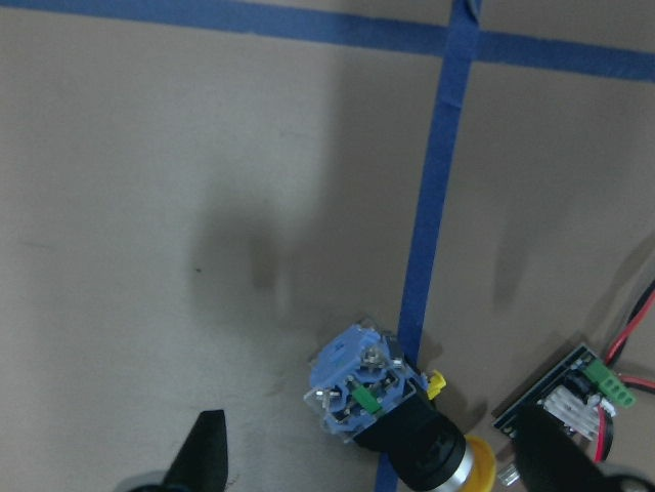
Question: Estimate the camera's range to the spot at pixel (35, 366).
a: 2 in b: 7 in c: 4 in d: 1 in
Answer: b

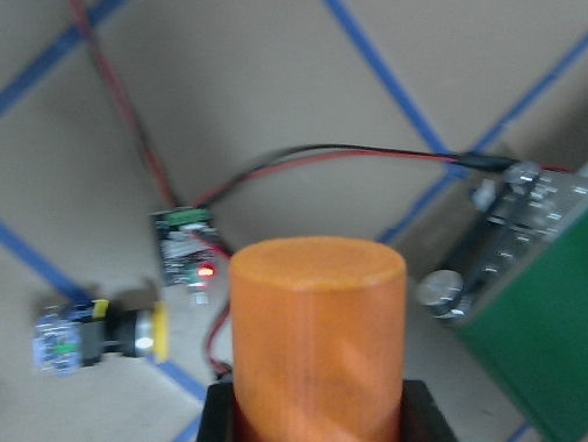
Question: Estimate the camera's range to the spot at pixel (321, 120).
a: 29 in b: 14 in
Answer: b

